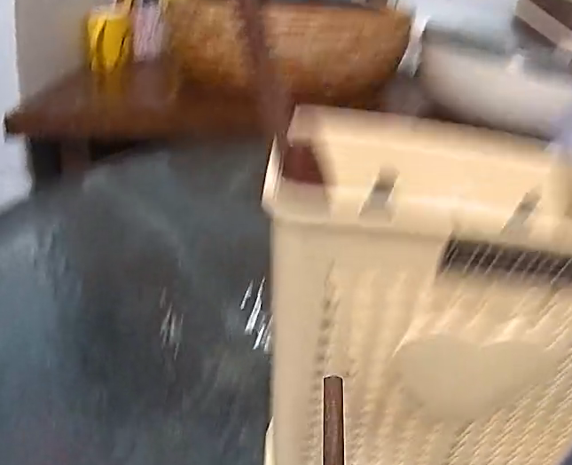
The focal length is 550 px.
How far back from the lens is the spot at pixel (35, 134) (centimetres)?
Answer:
About 73 centimetres
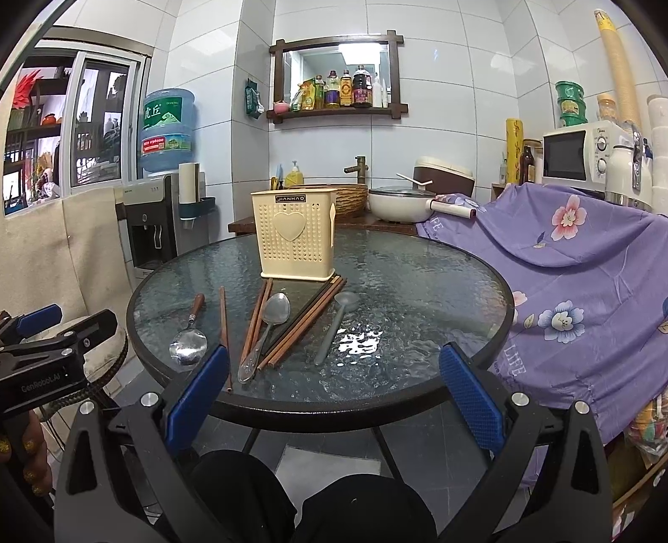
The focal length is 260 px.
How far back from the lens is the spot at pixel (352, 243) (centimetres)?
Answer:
About 72 centimetres
